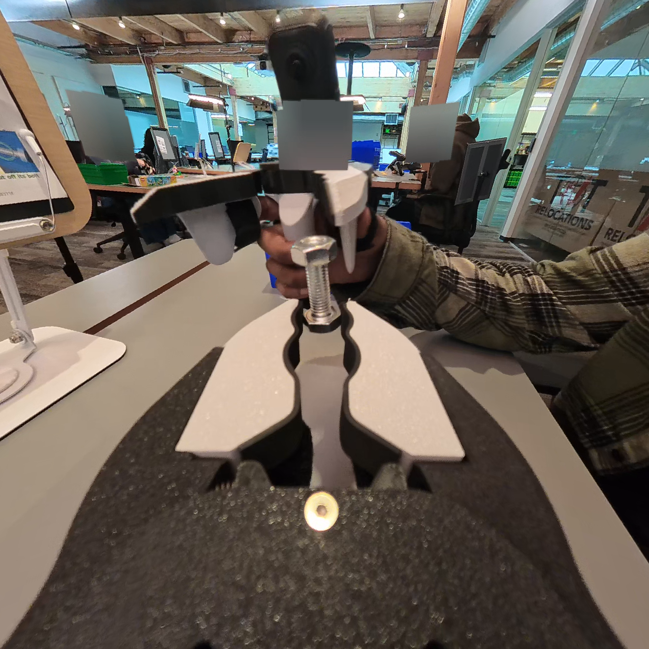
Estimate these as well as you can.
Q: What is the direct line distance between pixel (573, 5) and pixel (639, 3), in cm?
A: 67.9
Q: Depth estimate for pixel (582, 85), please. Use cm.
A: 289.7
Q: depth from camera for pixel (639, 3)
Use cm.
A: 242.0
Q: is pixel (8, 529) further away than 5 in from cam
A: Yes.
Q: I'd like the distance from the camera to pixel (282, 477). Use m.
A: 0.224
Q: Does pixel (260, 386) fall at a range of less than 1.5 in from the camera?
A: No.
